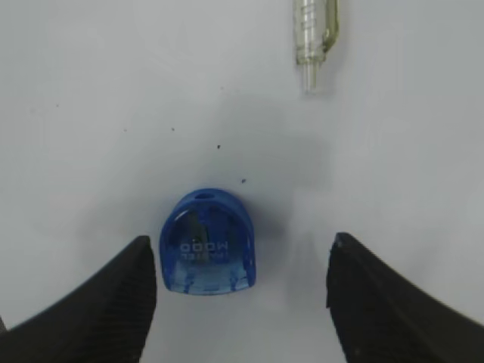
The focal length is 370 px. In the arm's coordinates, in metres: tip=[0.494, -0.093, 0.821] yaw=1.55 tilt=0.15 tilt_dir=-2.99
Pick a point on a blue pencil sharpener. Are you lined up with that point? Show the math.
Blue pencil sharpener: at (209, 245)
Spot straight below the gripper: (240, 221)
Offset right in the image ≈ -0.012 m
Offset up in the image ≈ -0.008 m
Image right, in the arm's axes = (cos(yaw), sin(yaw)) = (cos(1.55), sin(1.55)) = (0.021, 1.000)
Image up, in the arm's axes = (-sin(yaw), cos(yaw)) = (-1.000, 0.021)
Move = offset right * image right + offset up * image up = -0.012 * (0.021, 1.000) + (-0.008) * (-1.000, 0.021) = (0.008, -0.012) m
Target = tip + move = (0.494, -0.093) + (0.008, -0.012) = (0.502, -0.105) m
Distance to move = sqrt(0.008^2 + (-0.012)^2) = 0.014 m
Lined up (within 0.02 m)? 0.014 < 0.02, so yes
